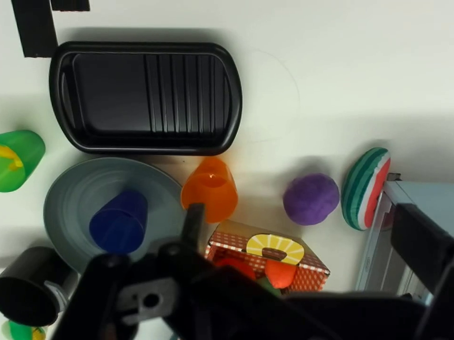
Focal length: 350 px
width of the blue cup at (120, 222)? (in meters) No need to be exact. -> It's about 0.09 m across.
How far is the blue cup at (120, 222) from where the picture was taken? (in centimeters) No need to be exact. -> Roughly 48 cm from the viewpoint.
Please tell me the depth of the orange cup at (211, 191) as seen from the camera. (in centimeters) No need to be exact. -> The camera is 53 cm from the orange cup at (211, 191).
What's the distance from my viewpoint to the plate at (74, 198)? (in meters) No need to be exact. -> Somewhere near 0.56 m.
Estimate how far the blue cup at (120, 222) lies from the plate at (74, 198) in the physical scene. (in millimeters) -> That's roughly 132 mm.
